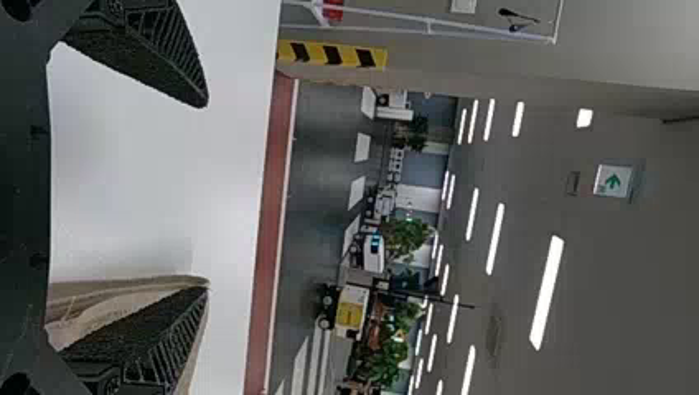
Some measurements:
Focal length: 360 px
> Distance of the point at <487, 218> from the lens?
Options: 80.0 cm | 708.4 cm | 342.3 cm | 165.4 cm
708.4 cm
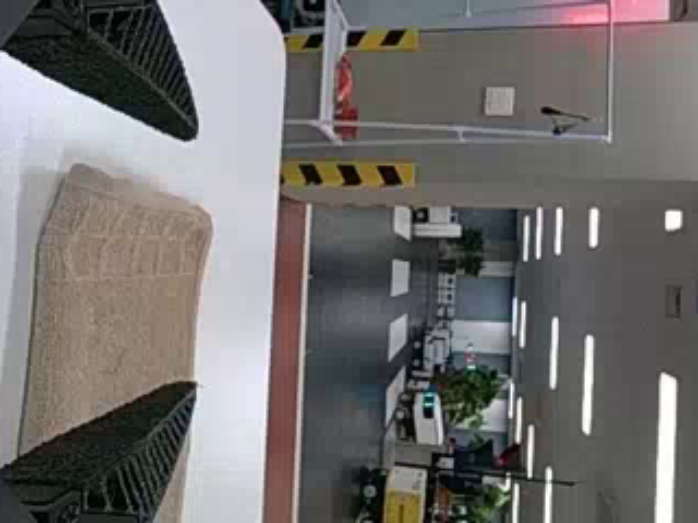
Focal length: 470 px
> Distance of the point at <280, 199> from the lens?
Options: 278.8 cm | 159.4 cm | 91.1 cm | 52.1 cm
278.8 cm
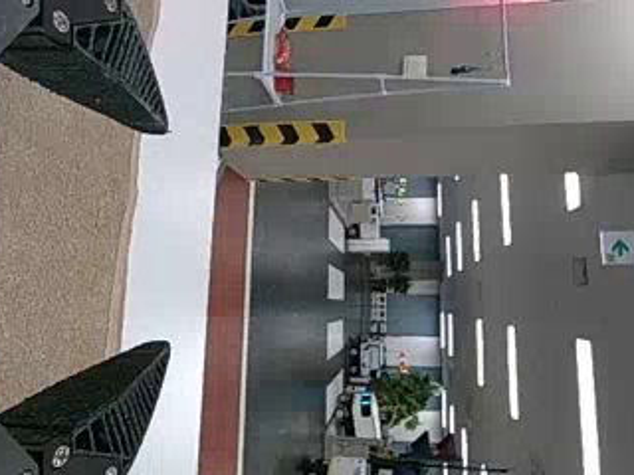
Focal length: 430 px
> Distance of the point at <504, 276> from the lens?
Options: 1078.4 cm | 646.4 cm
646.4 cm
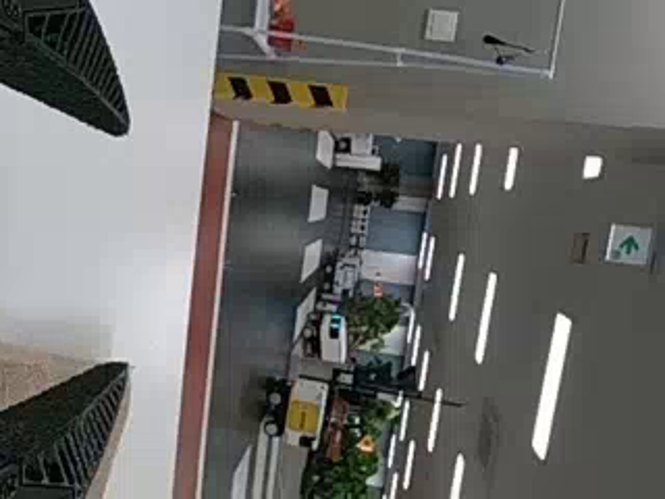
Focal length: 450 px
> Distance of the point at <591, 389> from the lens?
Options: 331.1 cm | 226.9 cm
331.1 cm
